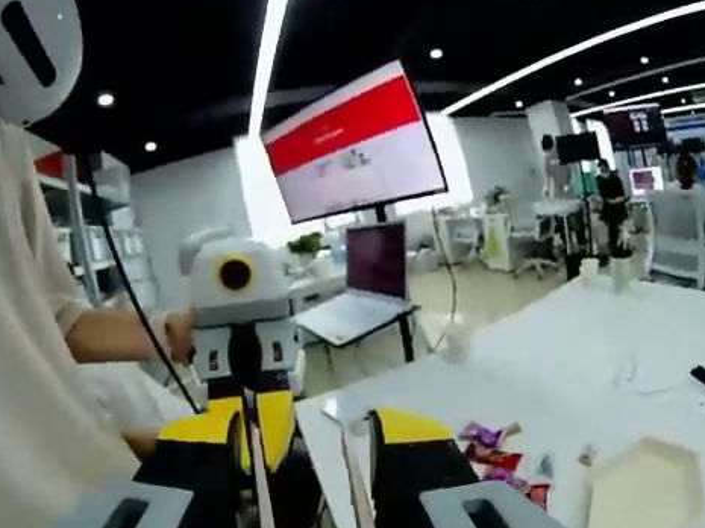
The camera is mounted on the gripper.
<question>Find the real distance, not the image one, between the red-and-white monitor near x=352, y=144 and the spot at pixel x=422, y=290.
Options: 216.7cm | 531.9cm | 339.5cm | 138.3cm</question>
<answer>339.5cm</answer>
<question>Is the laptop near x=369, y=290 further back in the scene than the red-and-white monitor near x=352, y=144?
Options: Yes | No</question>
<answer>Yes</answer>
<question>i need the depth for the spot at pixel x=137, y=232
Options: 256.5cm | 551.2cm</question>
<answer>256.5cm</answer>
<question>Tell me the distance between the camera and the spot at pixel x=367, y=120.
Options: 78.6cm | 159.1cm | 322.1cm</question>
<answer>78.6cm</answer>
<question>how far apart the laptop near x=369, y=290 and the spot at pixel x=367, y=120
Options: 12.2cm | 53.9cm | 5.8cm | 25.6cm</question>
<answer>53.9cm</answer>
